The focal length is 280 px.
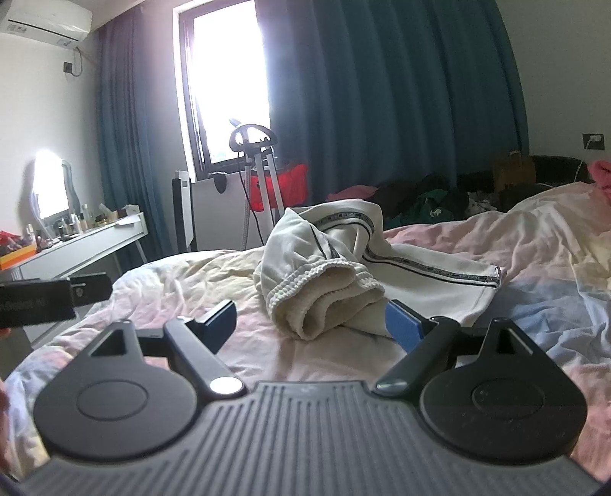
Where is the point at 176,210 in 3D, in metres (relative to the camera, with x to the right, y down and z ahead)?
(-0.583, -0.139, 1.129)

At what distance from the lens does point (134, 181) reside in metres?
1.778

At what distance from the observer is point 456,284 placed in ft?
1.441

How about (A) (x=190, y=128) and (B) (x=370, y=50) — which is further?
(A) (x=190, y=128)

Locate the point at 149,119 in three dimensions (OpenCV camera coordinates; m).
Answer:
(-1.196, -0.916, 1.721)

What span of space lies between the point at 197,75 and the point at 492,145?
213.5 centimetres

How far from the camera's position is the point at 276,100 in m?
1.597

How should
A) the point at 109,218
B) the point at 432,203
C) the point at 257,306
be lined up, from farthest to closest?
the point at 109,218, the point at 432,203, the point at 257,306

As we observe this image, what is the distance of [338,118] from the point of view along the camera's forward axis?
1605 millimetres

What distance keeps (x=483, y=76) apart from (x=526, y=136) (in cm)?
51.4

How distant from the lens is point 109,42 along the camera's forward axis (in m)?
1.455

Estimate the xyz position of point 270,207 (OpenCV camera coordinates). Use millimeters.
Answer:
(-193, -172, 1370)

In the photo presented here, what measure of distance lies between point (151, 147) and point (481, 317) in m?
2.183

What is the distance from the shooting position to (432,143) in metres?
1.569

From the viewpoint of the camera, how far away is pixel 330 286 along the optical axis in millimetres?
377

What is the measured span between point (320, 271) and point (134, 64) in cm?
231.3

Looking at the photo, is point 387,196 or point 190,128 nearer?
point 387,196

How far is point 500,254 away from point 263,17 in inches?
76.11

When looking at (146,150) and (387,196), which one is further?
(146,150)

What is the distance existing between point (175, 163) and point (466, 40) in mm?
2255

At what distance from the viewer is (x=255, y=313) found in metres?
0.474

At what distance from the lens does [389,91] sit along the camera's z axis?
151.4 cm

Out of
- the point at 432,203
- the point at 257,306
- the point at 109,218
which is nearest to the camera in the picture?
the point at 257,306
